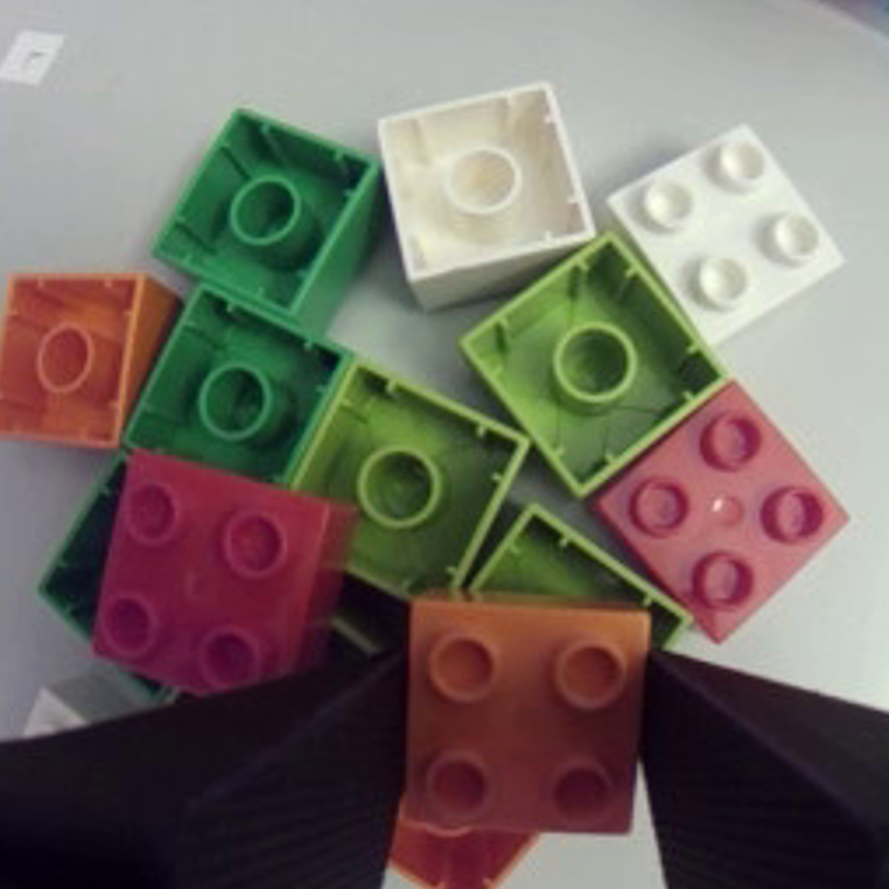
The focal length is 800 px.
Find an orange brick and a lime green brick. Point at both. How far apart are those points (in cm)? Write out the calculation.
Orange brick: pixel (82, 320), depth: about 13.2 cm
Lime green brick: pixel (414, 460), depth: about 12.6 cm
Offset in the image plane: about 7.2 cm
Depth offset = 13.2 - 12.6 = 0.6 cm
Straight-line distance = sqrt(offset in the image plane^2 + depth offset^2) = sqrt(7.2^2 + 0.6^2) = 7.2 cm
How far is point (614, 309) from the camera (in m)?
0.13
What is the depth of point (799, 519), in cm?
12.6
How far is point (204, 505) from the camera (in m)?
0.10
